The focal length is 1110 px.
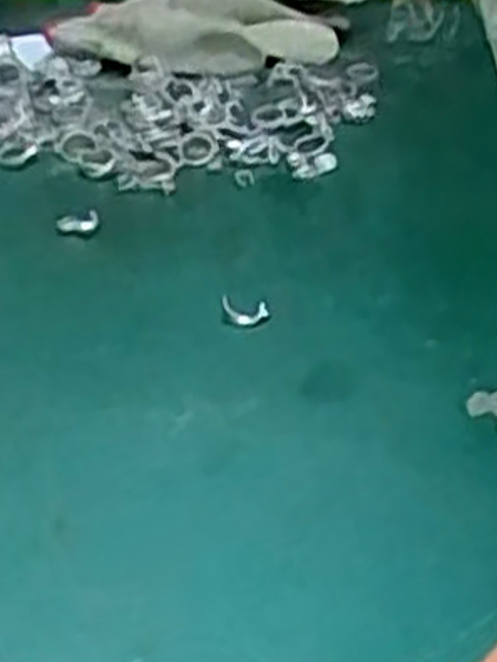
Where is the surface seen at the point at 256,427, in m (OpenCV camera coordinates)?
(0.004, 0.040, 0.459)

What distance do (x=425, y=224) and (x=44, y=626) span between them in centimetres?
29.4

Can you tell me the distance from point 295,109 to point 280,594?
1.232ft

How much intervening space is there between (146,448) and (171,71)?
1.118ft

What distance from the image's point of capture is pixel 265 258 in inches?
21.85

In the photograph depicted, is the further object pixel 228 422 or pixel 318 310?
pixel 318 310

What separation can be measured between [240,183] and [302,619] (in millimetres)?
311

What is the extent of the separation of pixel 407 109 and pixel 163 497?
1.170 ft

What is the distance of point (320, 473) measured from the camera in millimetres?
434

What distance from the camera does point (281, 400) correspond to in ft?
1.541

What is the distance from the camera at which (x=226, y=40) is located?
0.734 metres

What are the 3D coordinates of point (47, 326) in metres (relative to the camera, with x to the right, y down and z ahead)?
(-0.092, -0.001, 0.529)

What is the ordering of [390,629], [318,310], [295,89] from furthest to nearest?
[295,89], [318,310], [390,629]

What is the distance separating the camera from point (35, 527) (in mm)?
420

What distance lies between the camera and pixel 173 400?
0.475m

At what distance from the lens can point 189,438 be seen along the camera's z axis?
0.456m

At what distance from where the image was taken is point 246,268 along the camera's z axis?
0.547 meters

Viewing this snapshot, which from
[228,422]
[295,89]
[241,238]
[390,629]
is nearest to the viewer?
[390,629]

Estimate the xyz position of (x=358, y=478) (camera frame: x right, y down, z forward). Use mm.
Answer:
(43, 58, 429)

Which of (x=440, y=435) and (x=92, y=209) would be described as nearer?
(x=440, y=435)

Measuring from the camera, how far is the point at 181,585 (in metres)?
0.393

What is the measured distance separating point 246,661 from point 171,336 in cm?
18.7

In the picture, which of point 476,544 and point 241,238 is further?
point 241,238
